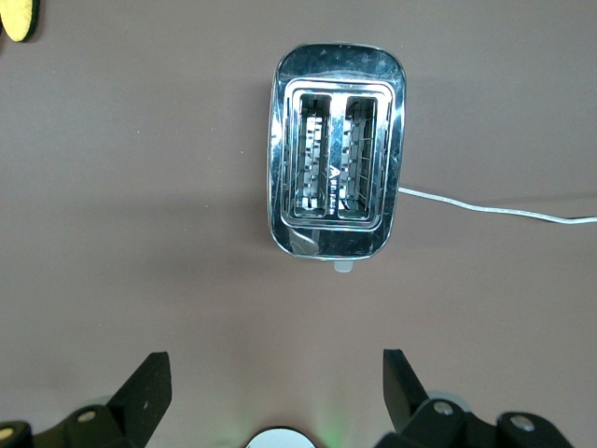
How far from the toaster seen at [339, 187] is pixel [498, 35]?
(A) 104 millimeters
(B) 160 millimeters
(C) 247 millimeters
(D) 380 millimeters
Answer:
D
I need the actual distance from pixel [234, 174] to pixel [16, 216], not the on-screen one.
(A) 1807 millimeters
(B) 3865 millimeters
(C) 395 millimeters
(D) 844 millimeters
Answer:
C
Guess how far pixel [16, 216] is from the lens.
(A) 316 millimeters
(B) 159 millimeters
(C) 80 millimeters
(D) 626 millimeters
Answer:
D
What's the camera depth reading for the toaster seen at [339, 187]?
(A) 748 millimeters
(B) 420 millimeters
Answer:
B
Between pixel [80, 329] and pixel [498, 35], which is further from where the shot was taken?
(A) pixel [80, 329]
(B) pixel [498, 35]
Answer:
A
